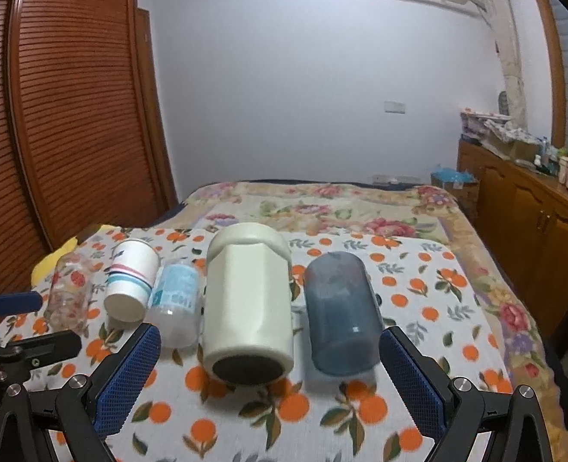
Say which is more distant from the camera: the spot at <282, 107> or the spot at <188, 257>.

spot at <282, 107>

Check which of the spot at <454, 340> and the spot at <111, 248> is farther from the camera.

spot at <111, 248>

The spot at <221, 145> is how far from the camera? [millimeters] No need to be exact. Number only.

2185

How far apart are the spot at <282, 107> and the spot at <290, 81> in real space, point to point? [millimeters] No need to be exact. Number only.

225

What is the depth value of the spot at <383, 207>? [millimeters] No need to be exact. Number only.

1152

Could you tell me how far apart the spot at <111, 248> and the spot at <188, 257> really are? [millimeters] No need to be exact. Number only.

183

The spot at <290, 81> is how far from the camera? [millimeters] No need to be exact. Number only.

1851

